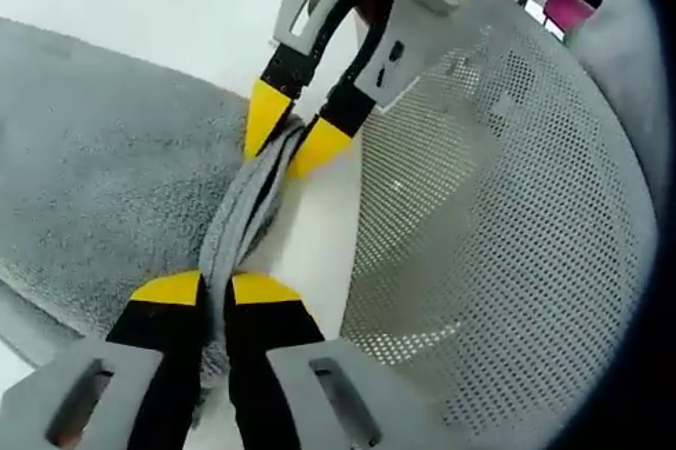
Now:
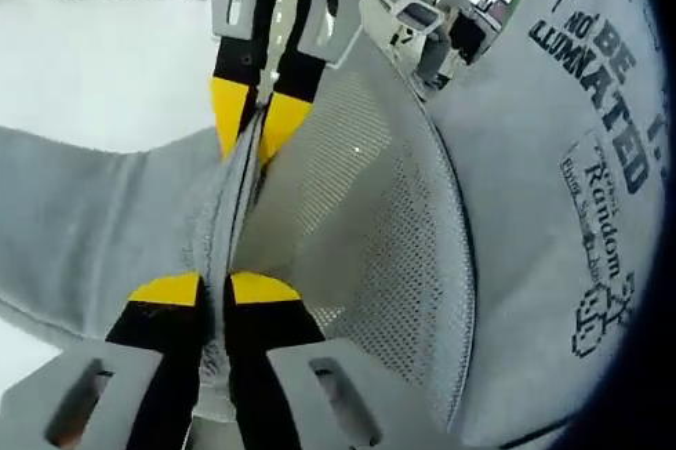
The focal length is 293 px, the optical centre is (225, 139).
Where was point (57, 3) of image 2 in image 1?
out of view
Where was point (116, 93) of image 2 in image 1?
[199, 24]
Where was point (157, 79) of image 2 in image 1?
[250, 21]
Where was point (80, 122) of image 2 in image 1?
[151, 42]
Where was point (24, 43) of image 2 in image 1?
out of view
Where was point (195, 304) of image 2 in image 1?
on the gripper
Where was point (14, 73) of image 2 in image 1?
out of view
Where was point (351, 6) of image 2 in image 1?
moved
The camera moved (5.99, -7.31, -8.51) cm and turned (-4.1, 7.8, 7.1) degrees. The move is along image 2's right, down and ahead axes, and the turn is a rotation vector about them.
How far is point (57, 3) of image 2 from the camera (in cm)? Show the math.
Same point in image 1: out of view, so can't triangulate
Depth by eye ≈ 49.3 cm
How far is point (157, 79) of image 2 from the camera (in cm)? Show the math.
Same point in image 1: (250, 21)
Lens distortion: too large to triangulate
Depth by eye ≈ 38.3 cm
